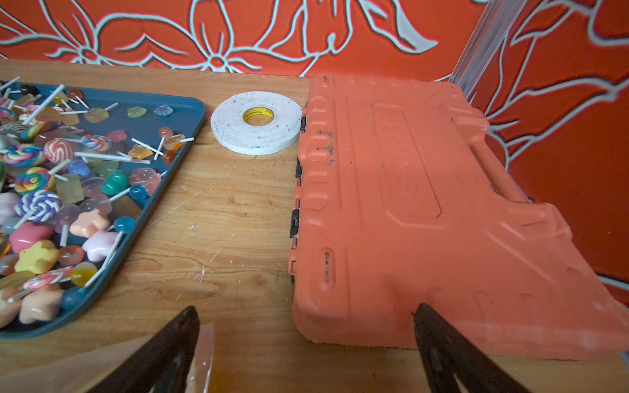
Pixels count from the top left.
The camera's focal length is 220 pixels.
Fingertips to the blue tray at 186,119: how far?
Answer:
29.5 cm
